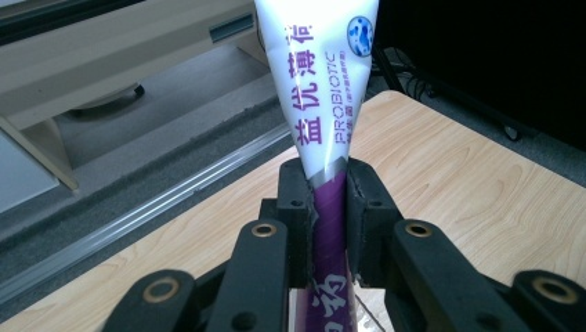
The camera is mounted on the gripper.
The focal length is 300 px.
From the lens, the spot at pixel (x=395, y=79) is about 1343 millimeters away.
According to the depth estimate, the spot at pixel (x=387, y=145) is 454 millimeters from the camera.
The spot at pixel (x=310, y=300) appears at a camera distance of 92 millimeters.
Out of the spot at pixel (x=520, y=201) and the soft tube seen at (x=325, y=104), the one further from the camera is the spot at pixel (x=520, y=201).
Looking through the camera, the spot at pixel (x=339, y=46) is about 93 millimeters away.
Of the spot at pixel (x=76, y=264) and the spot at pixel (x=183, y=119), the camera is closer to the spot at pixel (x=76, y=264).
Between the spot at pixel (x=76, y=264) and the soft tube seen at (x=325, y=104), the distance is 1328 millimeters.
